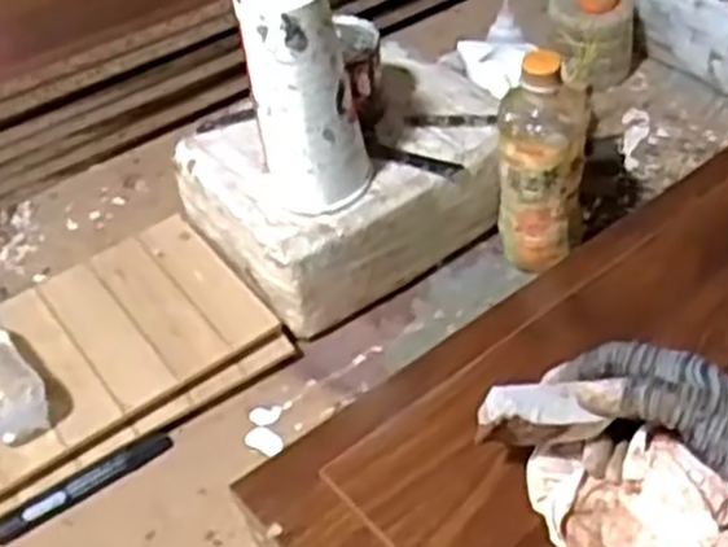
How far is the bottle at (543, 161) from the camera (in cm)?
77.5
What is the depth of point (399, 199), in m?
0.78
